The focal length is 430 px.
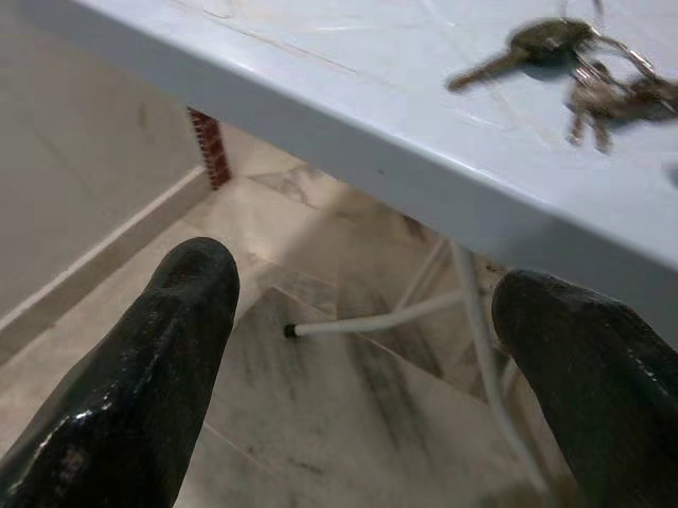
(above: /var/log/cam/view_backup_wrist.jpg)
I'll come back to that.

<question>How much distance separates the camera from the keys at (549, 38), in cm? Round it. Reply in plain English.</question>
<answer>Close to 21 cm.</answer>
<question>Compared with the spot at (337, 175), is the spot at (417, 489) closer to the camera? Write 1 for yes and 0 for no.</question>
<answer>0</answer>
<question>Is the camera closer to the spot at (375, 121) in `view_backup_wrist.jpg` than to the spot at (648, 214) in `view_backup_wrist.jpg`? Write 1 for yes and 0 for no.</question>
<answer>0</answer>
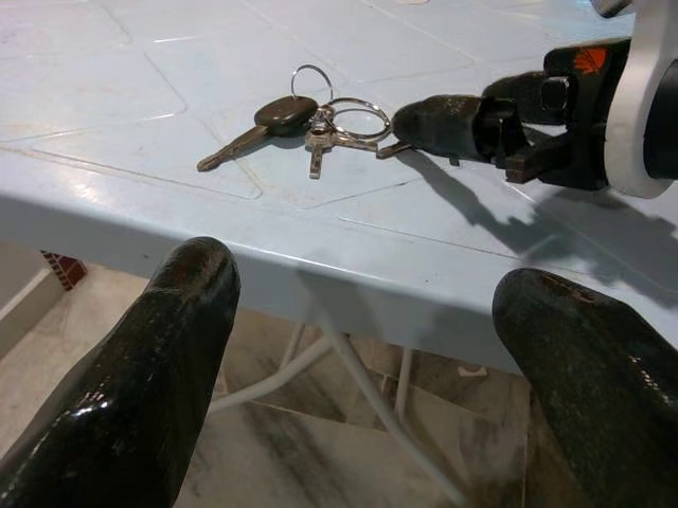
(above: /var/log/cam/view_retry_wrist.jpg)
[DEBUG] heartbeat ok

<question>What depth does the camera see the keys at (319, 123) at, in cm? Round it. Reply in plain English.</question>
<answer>About 25 cm.</answer>
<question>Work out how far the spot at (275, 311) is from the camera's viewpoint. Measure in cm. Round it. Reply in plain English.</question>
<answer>Approximately 20 cm.</answer>
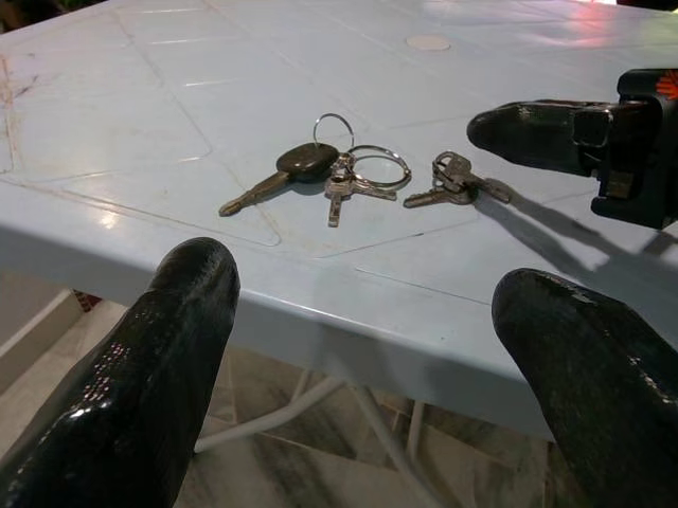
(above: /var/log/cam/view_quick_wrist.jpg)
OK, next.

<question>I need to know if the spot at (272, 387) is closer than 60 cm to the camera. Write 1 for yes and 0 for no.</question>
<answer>0</answer>
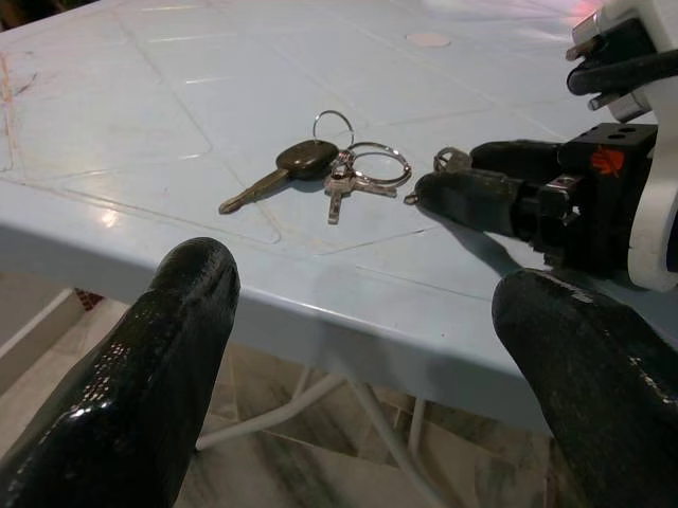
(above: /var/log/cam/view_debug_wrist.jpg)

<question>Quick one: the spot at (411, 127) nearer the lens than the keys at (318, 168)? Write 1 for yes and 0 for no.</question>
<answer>0</answer>
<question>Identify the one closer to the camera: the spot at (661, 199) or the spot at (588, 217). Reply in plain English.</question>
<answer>The spot at (661, 199) is nearer the lens.</answer>
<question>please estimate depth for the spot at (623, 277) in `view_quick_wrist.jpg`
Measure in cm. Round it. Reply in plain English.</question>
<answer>The depth is 21 cm.</answer>
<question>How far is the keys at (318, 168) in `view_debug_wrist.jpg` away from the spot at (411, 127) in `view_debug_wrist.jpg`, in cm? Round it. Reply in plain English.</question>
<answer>Estimated: 9 cm.</answer>
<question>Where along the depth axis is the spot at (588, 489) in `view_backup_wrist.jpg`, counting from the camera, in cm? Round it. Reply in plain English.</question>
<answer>Maybe 7 cm.</answer>
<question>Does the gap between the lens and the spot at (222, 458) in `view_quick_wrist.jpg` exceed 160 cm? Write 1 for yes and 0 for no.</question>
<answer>0</answer>
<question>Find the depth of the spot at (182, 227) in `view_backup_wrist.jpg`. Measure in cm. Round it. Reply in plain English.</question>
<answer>Its depth is about 107 cm.</answer>
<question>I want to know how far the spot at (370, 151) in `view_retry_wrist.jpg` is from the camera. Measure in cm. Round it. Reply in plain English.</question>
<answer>Somewhere near 24 cm.</answer>
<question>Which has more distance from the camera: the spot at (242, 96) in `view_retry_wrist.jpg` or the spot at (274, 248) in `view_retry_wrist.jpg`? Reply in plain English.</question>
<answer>The spot at (242, 96) in `view_retry_wrist.jpg` is further.</answer>
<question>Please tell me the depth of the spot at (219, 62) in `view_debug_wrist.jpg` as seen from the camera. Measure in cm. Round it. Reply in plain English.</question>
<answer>I'd estimate 38 cm.</answer>
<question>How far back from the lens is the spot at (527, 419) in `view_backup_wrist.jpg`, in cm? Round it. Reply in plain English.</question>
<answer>Maybe 84 cm.</answer>
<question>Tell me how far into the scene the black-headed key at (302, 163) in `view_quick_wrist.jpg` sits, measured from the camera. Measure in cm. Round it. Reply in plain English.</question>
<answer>It's about 25 cm away.</answer>
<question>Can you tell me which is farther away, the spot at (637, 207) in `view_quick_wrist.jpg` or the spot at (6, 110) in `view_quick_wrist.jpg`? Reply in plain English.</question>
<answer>Probably the spot at (6, 110) in `view_quick_wrist.jpg`.</answer>
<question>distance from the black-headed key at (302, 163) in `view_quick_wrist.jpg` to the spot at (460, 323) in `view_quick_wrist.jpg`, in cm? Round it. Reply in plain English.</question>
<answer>That's roughly 13 cm.</answer>
